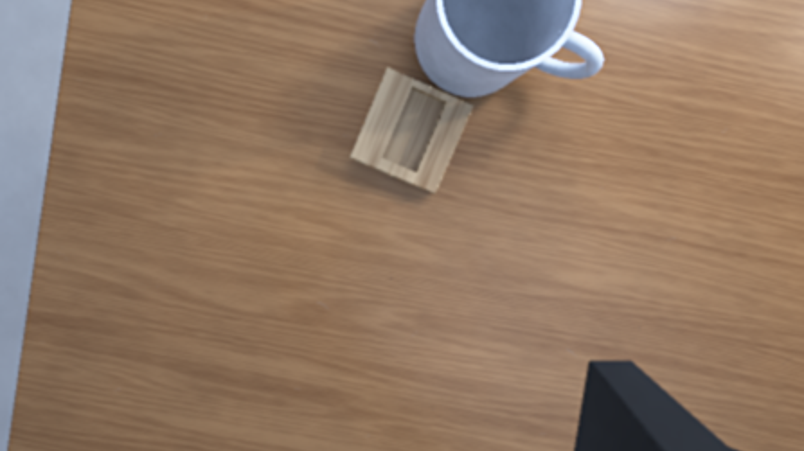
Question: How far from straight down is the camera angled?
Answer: 7 deg

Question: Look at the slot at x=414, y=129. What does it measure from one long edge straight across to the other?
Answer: 2.8 cm

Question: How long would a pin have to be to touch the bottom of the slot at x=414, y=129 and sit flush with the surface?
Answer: 0.9 cm

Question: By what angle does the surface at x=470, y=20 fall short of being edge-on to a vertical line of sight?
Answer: 90 deg

